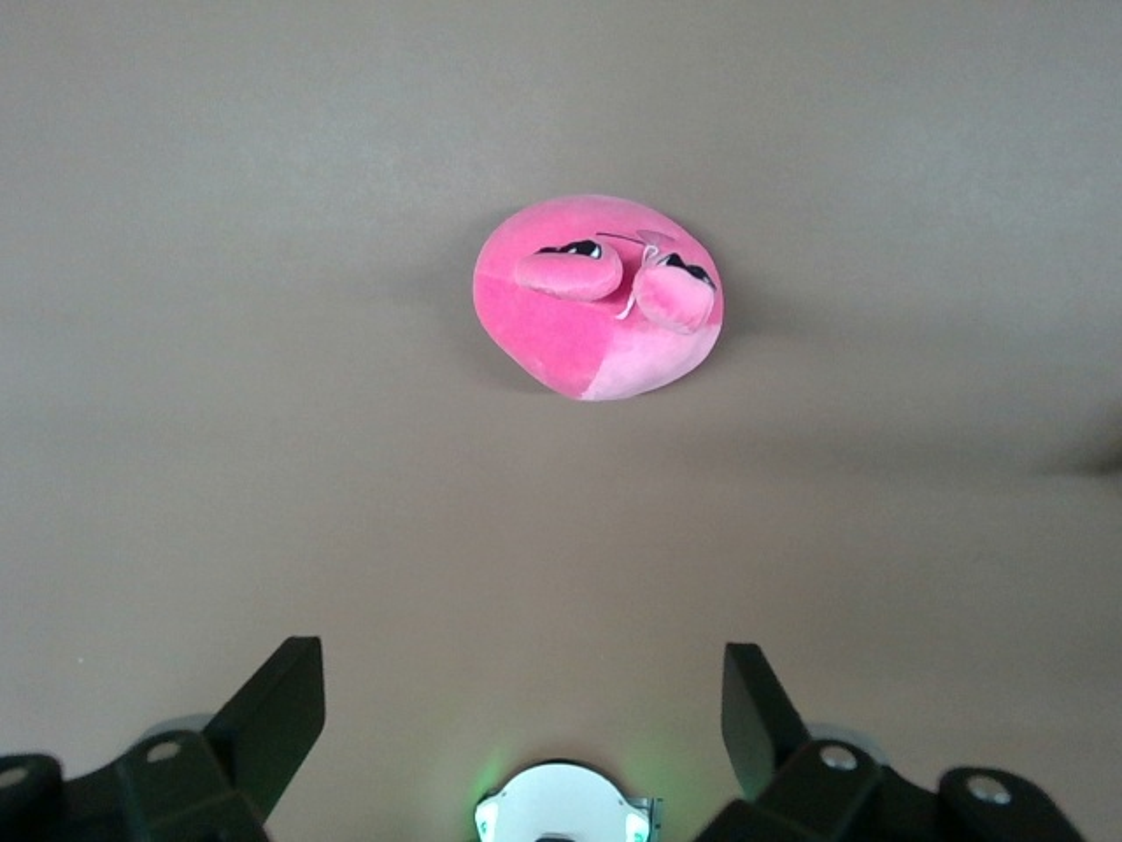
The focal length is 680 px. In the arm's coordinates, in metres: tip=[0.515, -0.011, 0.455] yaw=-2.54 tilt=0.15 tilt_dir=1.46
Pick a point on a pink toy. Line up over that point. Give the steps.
Pink toy: pixel (598, 290)
Spot straight below the gripper: (602, 399)
Error right in the image ≈ 0.007 m
Error up in the image ≈ 0.093 m
Image right, in the arm's axes = (cos(yaw), sin(yaw)) = (cos(-2.54), sin(-2.54)) = (-0.824, -0.566)
Image up, in the arm's axes = (-sin(yaw), cos(yaw)) = (0.566, -0.824)
Move = error right × image right + error up × image up = 0.007 × (-0.824, -0.566) + 0.093 × (0.566, -0.824) = (0.047, -0.081) m
Goal = tip + move = (0.515, -0.011) + (0.047, -0.081) = (0.562, -0.092) m
Distance to move = √(0.047² + (-0.081)²) = 0.094 m
Lined up before moving (within 0.02 m)? 0.094 ≥ 0.02, so no
